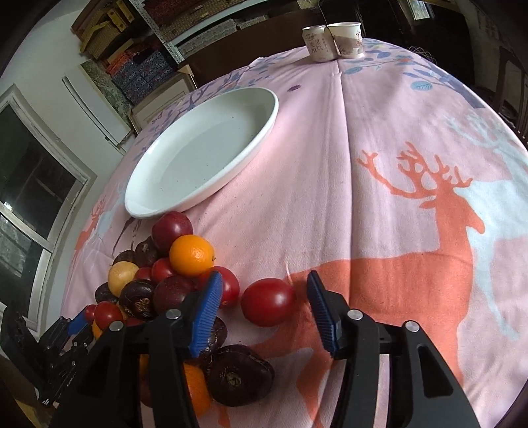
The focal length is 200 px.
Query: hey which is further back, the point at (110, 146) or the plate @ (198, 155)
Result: the point at (110, 146)
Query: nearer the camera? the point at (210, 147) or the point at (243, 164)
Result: the point at (243, 164)
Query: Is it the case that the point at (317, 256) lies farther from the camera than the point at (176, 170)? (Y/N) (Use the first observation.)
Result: N
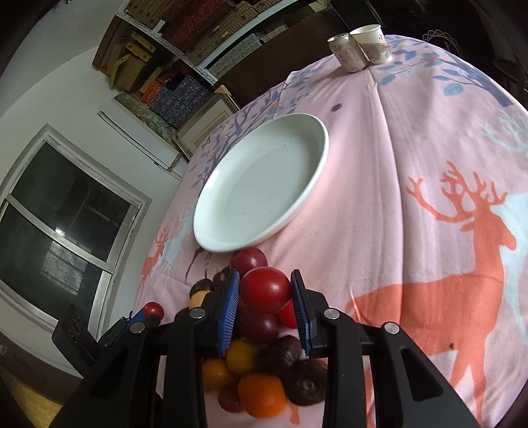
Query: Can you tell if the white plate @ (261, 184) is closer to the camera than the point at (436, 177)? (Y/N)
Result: N
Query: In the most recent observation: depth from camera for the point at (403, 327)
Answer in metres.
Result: about 0.106 metres
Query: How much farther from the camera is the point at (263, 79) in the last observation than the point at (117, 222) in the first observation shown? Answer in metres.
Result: 0.721 metres
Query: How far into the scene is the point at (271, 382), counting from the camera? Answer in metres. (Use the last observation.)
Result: about 0.122 metres
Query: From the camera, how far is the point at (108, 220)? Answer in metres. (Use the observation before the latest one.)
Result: about 0.329 metres
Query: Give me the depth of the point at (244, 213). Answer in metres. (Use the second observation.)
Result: about 0.304 metres
